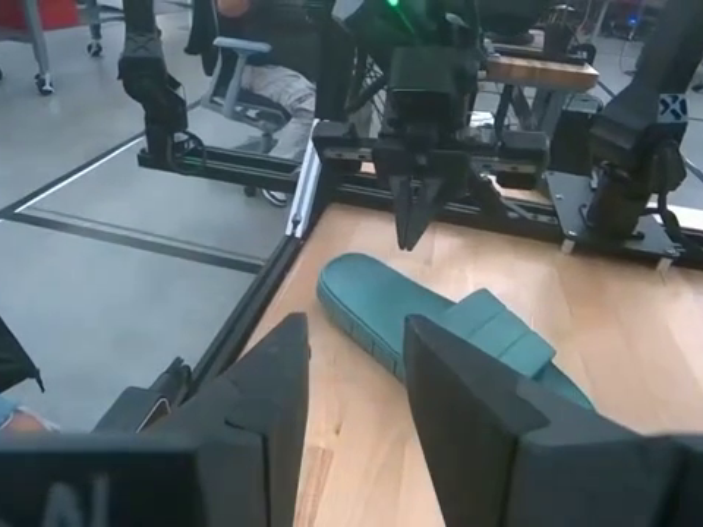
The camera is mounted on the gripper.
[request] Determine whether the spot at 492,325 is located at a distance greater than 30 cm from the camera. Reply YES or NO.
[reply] YES.
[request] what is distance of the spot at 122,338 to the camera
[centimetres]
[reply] 156.7 cm.
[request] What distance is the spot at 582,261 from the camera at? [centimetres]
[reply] 58.0 cm.
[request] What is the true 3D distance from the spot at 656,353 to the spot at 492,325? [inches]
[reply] 7.8 in.
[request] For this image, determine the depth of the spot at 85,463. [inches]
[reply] 1.3 in.
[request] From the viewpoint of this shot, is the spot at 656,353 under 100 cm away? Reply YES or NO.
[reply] YES.
